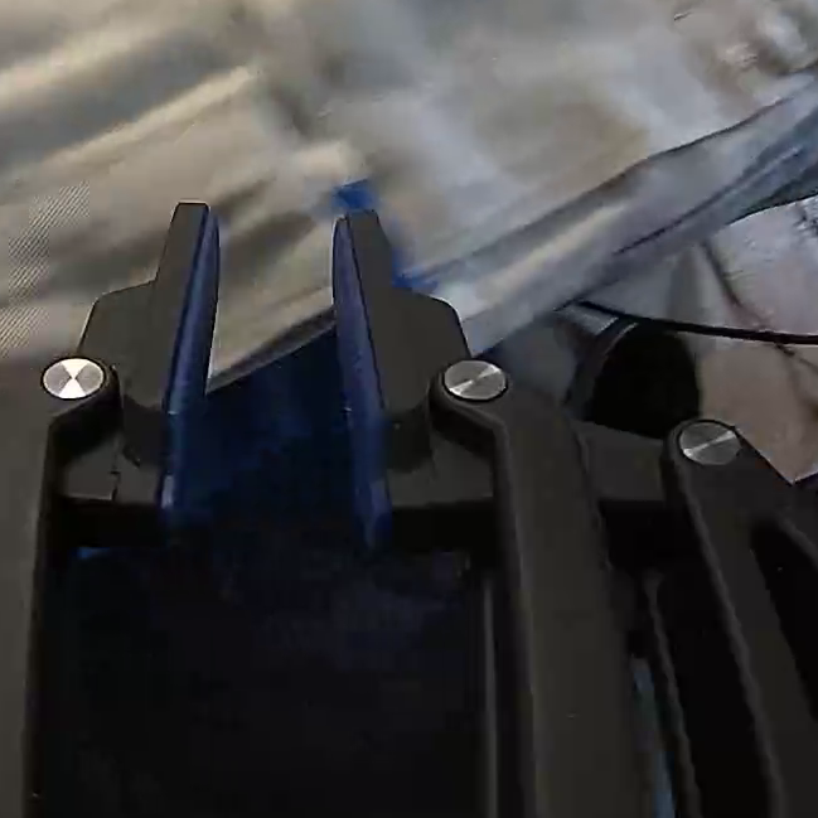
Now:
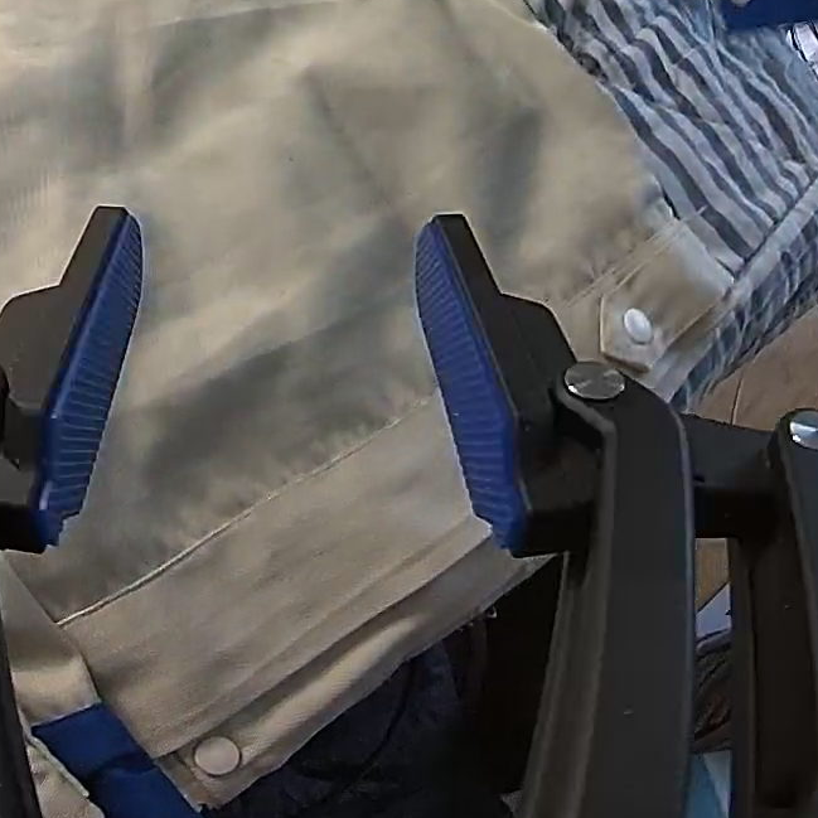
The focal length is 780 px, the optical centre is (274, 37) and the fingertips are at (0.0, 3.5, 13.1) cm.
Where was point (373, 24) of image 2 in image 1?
out of view
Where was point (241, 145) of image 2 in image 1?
out of view
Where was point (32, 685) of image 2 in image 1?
[300, 162]
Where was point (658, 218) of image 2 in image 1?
out of view
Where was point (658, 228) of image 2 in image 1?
out of view
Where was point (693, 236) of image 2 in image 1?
out of view
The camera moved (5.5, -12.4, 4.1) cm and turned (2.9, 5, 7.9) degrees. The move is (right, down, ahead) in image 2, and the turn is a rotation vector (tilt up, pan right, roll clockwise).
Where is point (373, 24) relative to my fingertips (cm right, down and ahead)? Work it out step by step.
In image 1: out of view, so can't triangulate
Estimated depth ≈ 31.5 cm
Right of the camera = (x - centre x) × depth / focal length = (373 - 274) × 31.5 / 780 = 4.0 cm
Down from the camera = (y - centre y) × depth / focal length = (24 - 37) × 31.5 / 780 = -0.5 cm
Offset = (right, down, depth) - fingertips = (4.0, -0.5, 31.5) - (0.0, 3.5, 13.1) = (4.0, -4.0, 18.4) cm
Would the fingertips close on that exact spot? no
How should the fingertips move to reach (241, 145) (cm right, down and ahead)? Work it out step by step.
In image 1: out of view, so can't triangulate
Estimated depth ≈ 26.3 cm
Right of the camera = (x - centre x) × depth / focal length = (241 - 274) × 26.3 / 780 = -1.1 cm
Down from the camera = (y - centre y) × depth / focal length = (145 - 37) × 26.3 / 780 = 3.6 cm
Offset = (right, down, depth) - fingertips = (-1.1, 3.6, 26.3) - (0.0, 3.5, 13.1) = (-1.1, 0.1, 13.2) cm
Would the fingertips close on that exact spot? no
